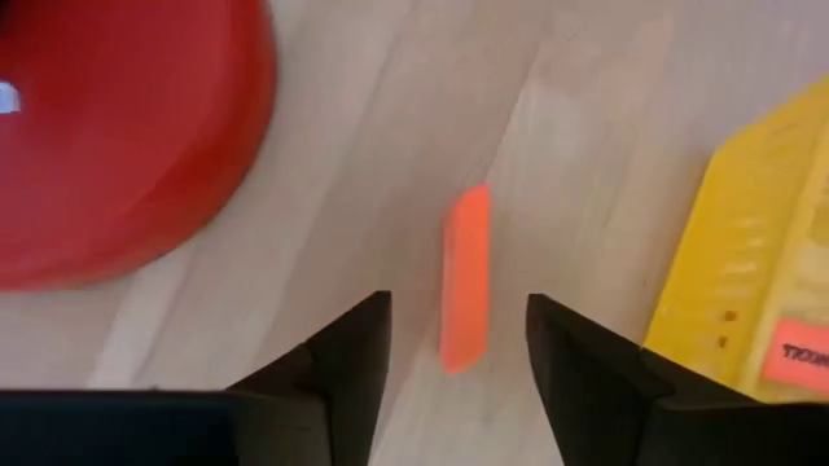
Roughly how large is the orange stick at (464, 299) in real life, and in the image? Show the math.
True size ≈ 6.3 cm
Edge pixels: (462, 372), (468, 190)
Size in pixels = √((468 - 462)² + (372 - 190)²) = 182 px
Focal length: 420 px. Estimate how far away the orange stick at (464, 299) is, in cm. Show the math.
Distance from the camera = focal length · true size / size in pixels = 420 · 6.3 / 182 = 14.5 cm
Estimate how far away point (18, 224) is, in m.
0.112
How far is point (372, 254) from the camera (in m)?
0.145
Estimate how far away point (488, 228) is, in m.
0.150
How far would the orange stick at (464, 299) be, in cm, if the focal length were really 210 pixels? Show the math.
Distance from the camera = focal length · true size / size in pixels = 210 · 6.3 / 182 = 7.3 cm
